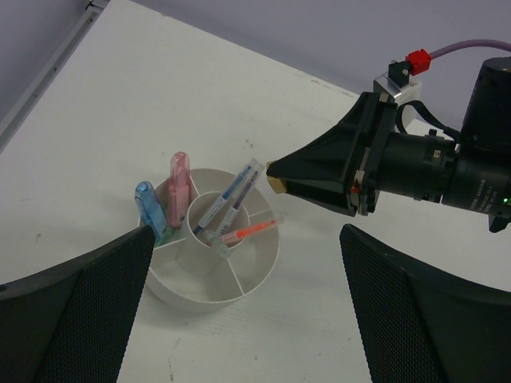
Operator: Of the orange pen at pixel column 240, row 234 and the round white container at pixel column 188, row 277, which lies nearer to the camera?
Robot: The orange pen.
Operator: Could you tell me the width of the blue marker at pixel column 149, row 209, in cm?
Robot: 2.3 cm.
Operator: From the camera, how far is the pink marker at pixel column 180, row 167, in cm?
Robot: 31.8 cm.
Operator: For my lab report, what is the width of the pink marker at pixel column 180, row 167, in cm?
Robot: 2.2 cm.
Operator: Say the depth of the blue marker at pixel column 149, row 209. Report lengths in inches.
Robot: 11.7 in.
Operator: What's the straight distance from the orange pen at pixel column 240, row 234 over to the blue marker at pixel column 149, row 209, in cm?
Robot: 9.0 cm.
